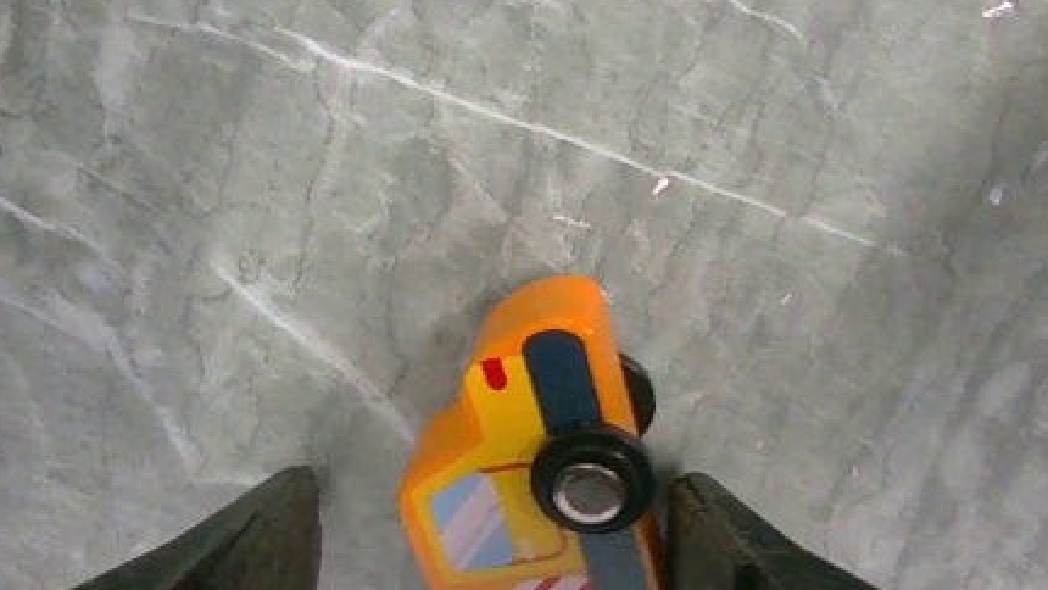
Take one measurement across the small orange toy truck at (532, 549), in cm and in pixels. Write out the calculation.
Actual size ~ 3.4 cm
Edges: (420, 563), (657, 534)
Size in the image = sqrt((657 - 420)**2 + (563 - 534)**2) = 239 px
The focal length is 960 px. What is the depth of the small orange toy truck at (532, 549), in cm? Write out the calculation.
Distance from the camera = focal length * actual size / size in the image = 960 * 3.4 / 239 = 13.7 cm
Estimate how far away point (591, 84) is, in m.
0.125
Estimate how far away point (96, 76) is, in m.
0.124
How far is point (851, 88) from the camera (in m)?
0.126
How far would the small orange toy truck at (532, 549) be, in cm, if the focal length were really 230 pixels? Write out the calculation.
Distance from the camera = focal length * actual size / size in the image = 230 * 3.4 / 239 = 3.3 cm
